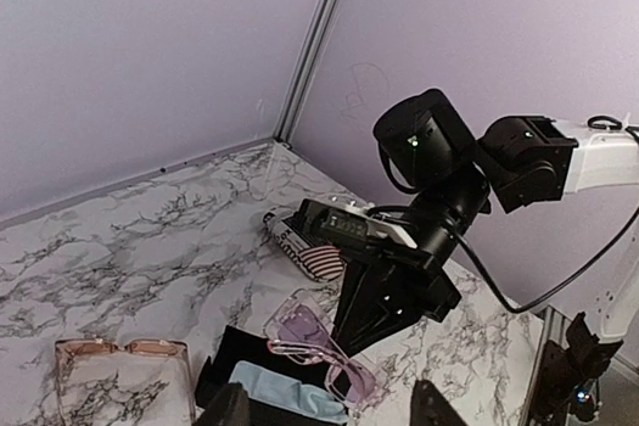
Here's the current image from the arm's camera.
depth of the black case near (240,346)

43.6 cm

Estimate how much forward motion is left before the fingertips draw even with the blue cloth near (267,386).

22.7 cm

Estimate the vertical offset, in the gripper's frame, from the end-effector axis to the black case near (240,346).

Down 25.8 cm

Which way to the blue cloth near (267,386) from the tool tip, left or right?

Left

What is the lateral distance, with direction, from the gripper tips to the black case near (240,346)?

Left 9.8 cm

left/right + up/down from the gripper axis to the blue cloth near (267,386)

Left 6.7 cm, down 29.0 cm

